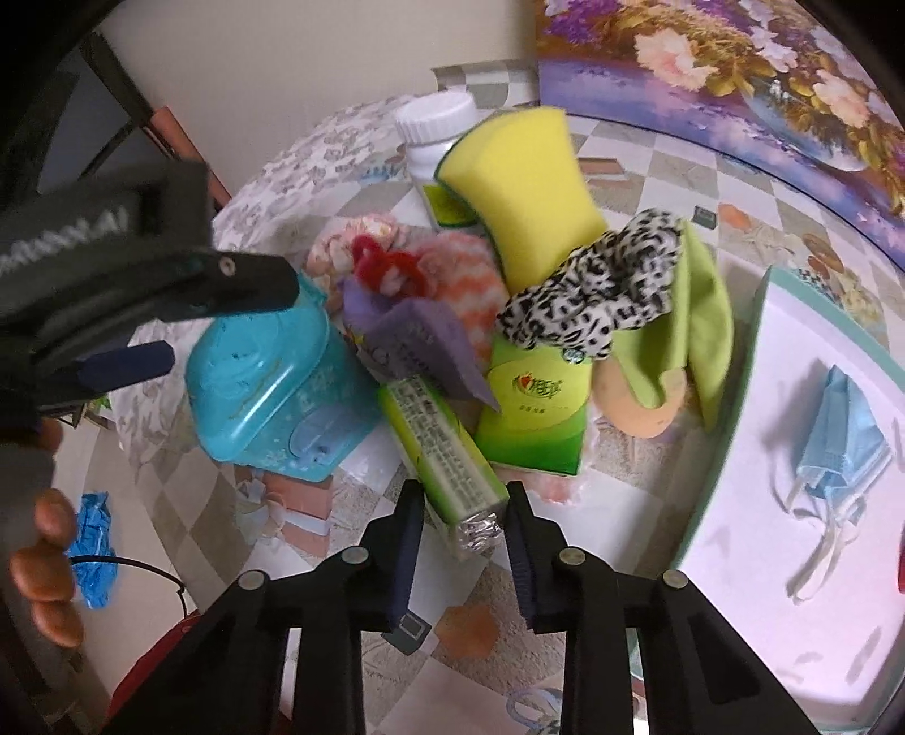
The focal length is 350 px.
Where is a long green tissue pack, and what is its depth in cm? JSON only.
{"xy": [446, 463], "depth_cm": 11.0}
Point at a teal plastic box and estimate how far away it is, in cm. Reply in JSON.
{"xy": [265, 385], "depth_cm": 11.8}
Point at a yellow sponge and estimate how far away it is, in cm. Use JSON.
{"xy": [521, 191], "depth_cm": 13.6}
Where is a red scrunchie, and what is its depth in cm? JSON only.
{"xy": [384, 265], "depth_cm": 14.7}
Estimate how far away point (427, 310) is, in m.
0.127
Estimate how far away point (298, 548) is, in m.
0.179
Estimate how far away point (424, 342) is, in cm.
12.8
